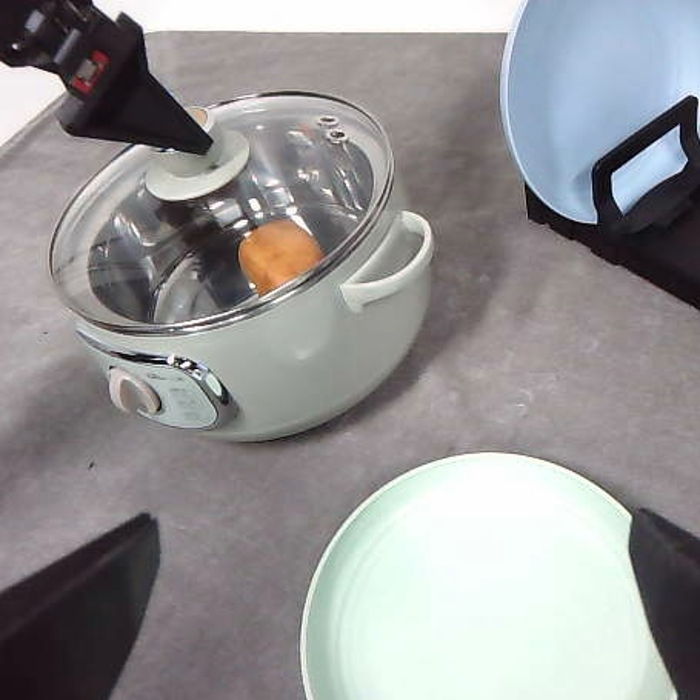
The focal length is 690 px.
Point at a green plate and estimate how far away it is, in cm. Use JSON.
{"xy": [488, 608], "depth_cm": 38.7}
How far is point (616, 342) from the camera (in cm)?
48.9
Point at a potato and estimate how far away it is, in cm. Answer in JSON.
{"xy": [280, 254], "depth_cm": 47.6}
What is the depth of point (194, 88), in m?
0.88
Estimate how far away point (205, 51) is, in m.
0.94
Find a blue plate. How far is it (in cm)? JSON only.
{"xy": [606, 85], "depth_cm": 52.6}
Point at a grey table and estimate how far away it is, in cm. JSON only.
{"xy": [536, 370], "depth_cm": 49.0}
